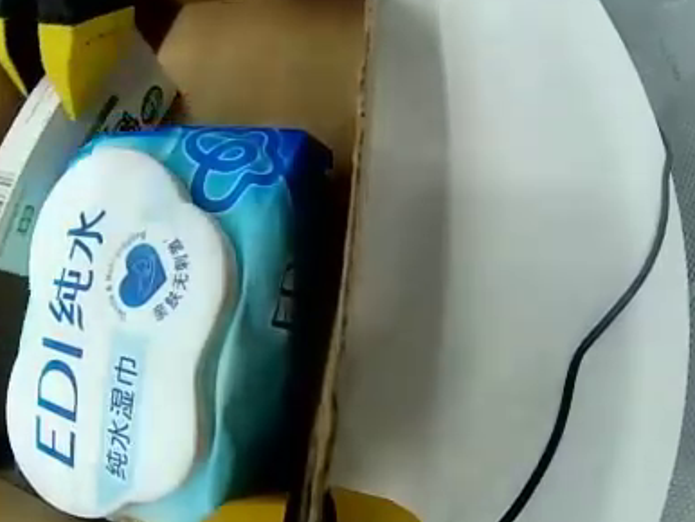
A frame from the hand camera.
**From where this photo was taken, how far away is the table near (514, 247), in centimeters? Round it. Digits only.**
14

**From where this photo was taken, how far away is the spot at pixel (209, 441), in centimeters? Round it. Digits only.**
8

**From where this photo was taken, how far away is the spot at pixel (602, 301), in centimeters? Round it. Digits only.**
14

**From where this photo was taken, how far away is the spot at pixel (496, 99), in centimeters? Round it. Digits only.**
16

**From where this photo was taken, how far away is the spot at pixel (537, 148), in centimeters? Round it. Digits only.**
16

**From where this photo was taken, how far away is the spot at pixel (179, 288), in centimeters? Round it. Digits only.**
8

